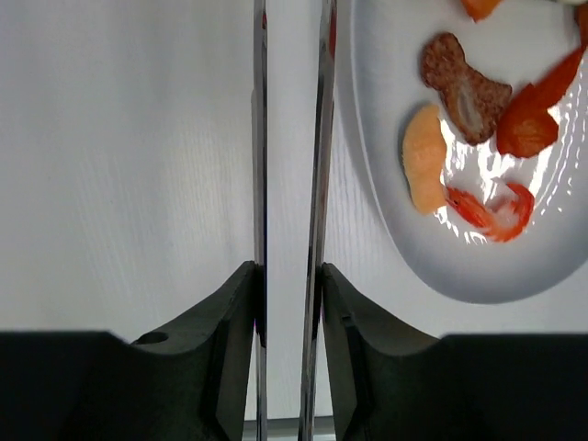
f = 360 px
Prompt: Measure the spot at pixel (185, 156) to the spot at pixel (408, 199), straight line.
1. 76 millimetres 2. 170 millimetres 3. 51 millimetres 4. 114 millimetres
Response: 2.

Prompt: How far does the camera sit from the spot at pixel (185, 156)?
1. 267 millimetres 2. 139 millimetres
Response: 1.

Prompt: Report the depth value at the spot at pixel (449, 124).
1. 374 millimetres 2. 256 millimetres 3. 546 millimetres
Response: 2.

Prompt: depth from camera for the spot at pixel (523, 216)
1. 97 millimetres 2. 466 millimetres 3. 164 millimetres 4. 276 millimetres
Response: 4.

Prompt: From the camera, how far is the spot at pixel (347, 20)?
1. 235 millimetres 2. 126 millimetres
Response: 1.

